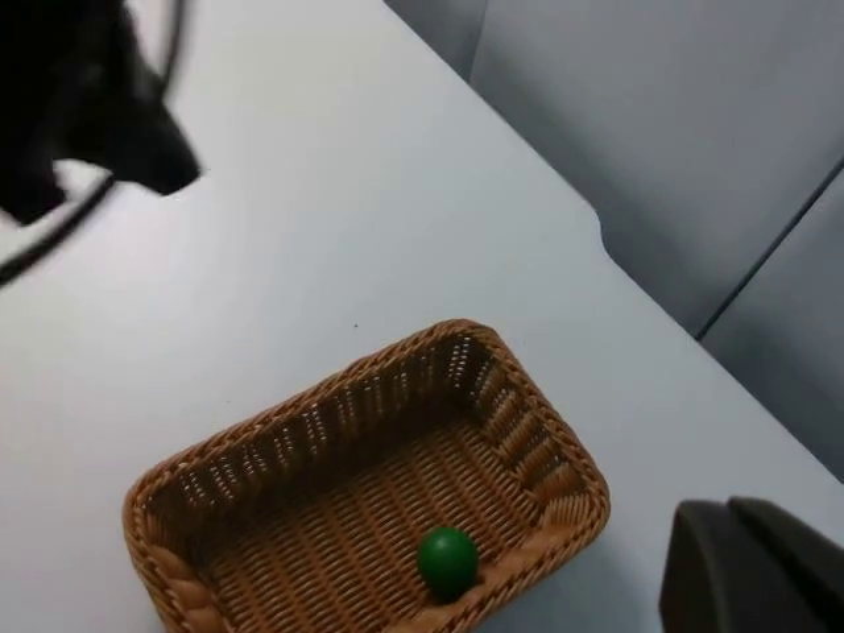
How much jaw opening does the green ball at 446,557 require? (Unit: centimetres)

About 4cm

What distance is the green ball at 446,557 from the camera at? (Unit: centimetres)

About 54cm

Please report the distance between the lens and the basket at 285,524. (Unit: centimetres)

About 58cm

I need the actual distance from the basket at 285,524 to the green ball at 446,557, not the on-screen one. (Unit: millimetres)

About 121mm

